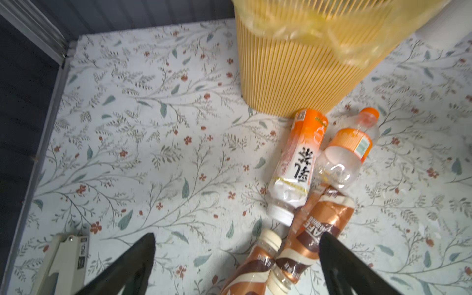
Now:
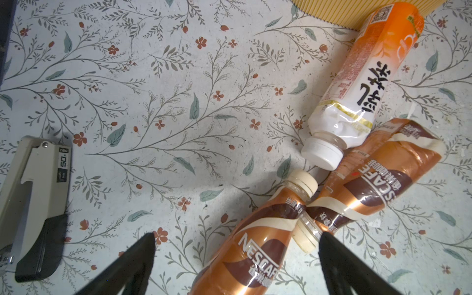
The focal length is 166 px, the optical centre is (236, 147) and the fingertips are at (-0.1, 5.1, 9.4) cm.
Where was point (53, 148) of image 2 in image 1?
[77, 240]
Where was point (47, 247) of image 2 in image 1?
out of view
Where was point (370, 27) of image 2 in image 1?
[296, 123]
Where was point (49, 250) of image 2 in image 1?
out of view
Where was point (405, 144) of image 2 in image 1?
[328, 203]
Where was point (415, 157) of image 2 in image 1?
[335, 211]
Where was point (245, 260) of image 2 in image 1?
out of view
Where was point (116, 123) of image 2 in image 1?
[125, 210]
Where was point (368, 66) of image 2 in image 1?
[297, 151]
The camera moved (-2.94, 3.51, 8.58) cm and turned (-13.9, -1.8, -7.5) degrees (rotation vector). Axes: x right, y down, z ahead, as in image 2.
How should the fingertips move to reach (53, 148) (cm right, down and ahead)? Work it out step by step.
In image 1: (77, 240)
Lens distortion: small
With the camera's turn undone = (77, 240) rotated by (13.9, 1.8, 7.5) degrees = (92, 173)
Shift in x = 92 - 53 = 39 px
Pixels from centre = 92 - 236 = -144 px
Depth = (focal length · move right - pixels from centre · move ahead) / shift = (166 · (-2.94) - (-144) · 8.58) / 39 = (-488.04 - (-1235.52)) / 39 = 747.48 / 39 = 19.2 cm
Right of the camera = (x - centre x) · depth / focal length = (53 - 236) · 19.2 / 166 = -21.2 cm
Down from the camera = (y - centre y) · depth / focal length = (148 - 147) · 19.2 / 166 = 0.1 cm
Offset = (right, down, depth) - fingertips = (-21.2, 0.1, 19.2) - (-0.1, 5.1, 9.4) = (-21.1, -5.0, 9.8) cm
Is that point where the fingertips would close? no
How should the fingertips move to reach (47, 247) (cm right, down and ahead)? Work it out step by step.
In image 1: out of view, so can't triangulate
Depth by eye ≈ 18.7 cm
Right of the camera ≈ -21.4 cm
Down from the camera ≈ 10.5 cm
Offset = (right, down, depth) - fingertips = (-21.4, 10.5, 18.7) - (-0.1, 5.1, 9.4) = (-21.3, 5.4, 9.3) cm
Is that point where the fingertips would close? no
